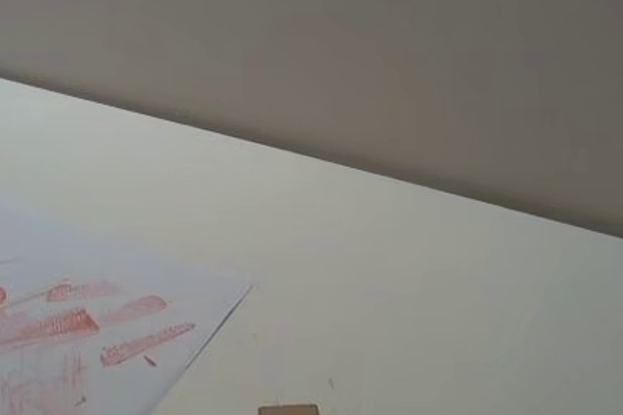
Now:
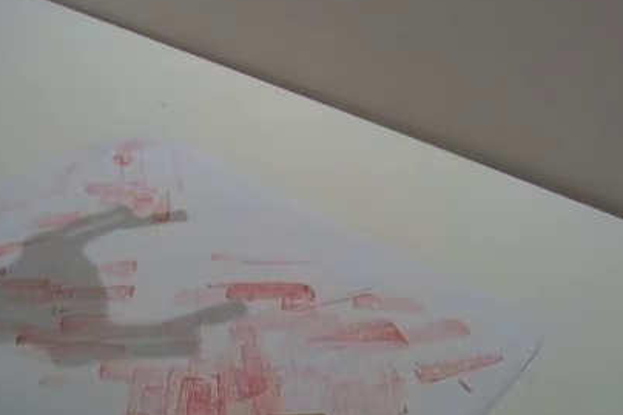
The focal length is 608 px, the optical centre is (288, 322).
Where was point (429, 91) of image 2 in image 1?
[148, 61]
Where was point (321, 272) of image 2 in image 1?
[16, 270]
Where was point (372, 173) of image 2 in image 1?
[89, 156]
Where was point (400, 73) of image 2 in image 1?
[116, 46]
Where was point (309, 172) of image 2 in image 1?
[20, 164]
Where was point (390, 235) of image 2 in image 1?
[98, 218]
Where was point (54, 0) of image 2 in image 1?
out of view
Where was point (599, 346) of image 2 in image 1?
[294, 295]
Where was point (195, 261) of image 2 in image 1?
out of view
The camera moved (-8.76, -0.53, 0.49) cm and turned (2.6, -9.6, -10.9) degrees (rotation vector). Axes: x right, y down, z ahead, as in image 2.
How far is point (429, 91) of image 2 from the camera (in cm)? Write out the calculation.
Match in image 1: (148, 61)
Lens distortion: small
Without the rotation = (148, 61) rotated by (-2.6, 9.6, 10.9) degrees = (300, 86)
Disparity in x = 300 − 429 = -129 px
Pixels from centre = 300 − 288 = 12 px
Depth = (focal length × move right − pixels from centre × move ahead) ÷ disparity = (608 × (-8.76) − 12 × 0.49) ÷ (-129) = (-5326.08 − 5.88) ÷ (-129) = -5331.96 ÷ (-129) = 41.3 cm
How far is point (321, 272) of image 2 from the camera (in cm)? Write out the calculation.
Match in image 1: (16, 270)
Lens distortion: small
Without the rotation = (16, 270) rotated by (-2.6, 9.6, 10.9) degrees = (142, 262)
Disparity in x = 142 − 321 = -179 px
Pixels from centre = 142 − 288 = -146 px
Depth = (focal length × move right − pixels from centre × move ahead) ÷ disparity = (608 × (-8.76) − (-146) × 0.49) ÷ (-179) = (-5326.08 − (-71.54)) ÷ (-179) = -5254.54 ÷ (-179) = 29.4 cm
